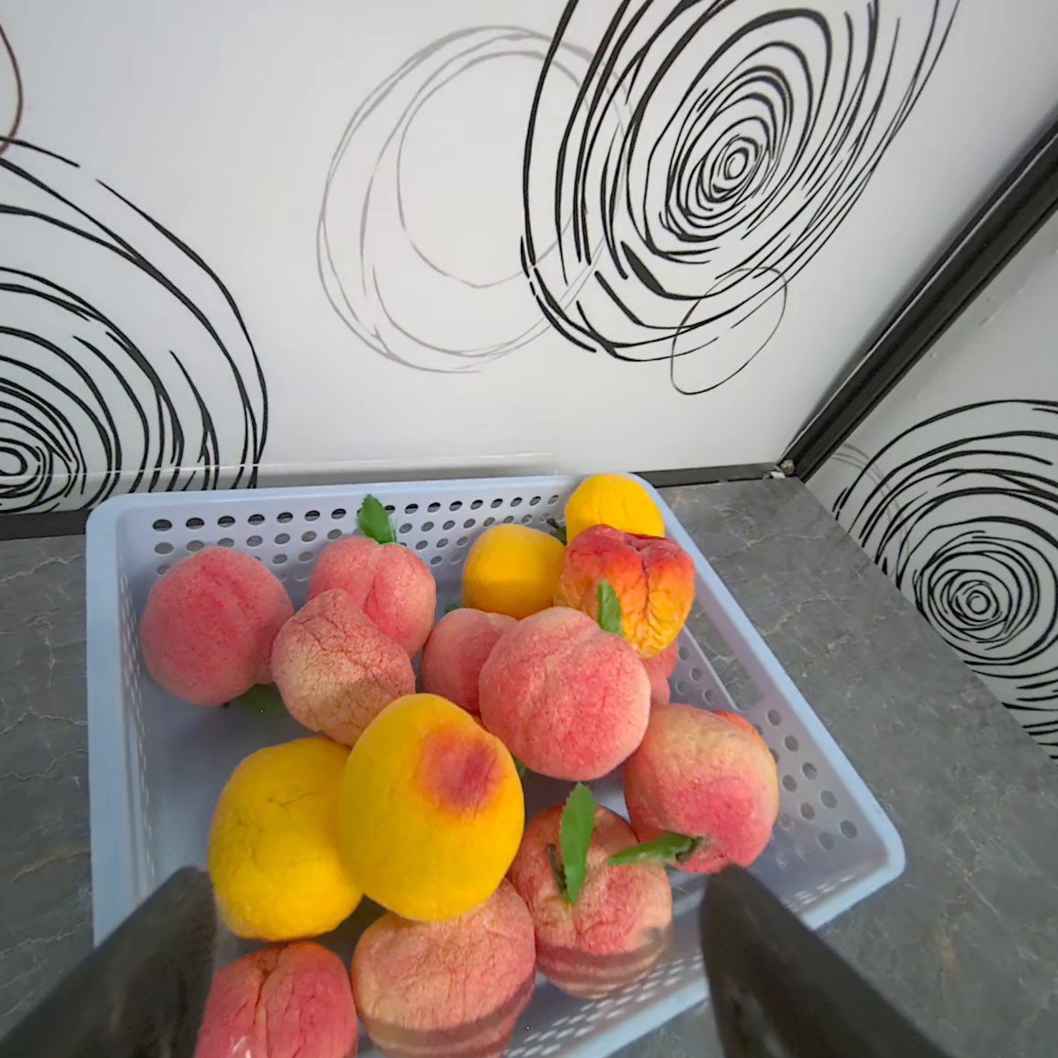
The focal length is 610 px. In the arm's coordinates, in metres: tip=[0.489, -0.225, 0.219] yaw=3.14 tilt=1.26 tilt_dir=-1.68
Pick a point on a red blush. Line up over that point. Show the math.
Red blush: at (468, 773)
Going straight down, the gripper lands at: (312, 1044)
Offset right in the image ≈ 0.035 m
Offset up in the image ≈ 0.064 m
Image right, in the arm's axes = (cos(yaw), sin(yaw)) = (cos(3.14), sin(3.14)) = (-1.000, 0.002)
Image up, in the arm's axes = (-sin(yaw), cos(yaw)) = (-0.002, -1.000)
Move = offset right × image right + offset up × image up = 0.035 × (-1.000, 0.002) + 0.064 × (-0.002, -1.000) = (-0.035, -0.064) m
Target = tip + move = (0.489, -0.225) + (-0.035, -0.064) = (0.454, -0.289) m
Length of the move = √((-0.035)² + (-0.064)²) = 0.073 m
Already lined up (within 0.02 m)? 0.073 ≥ 0.02, so no
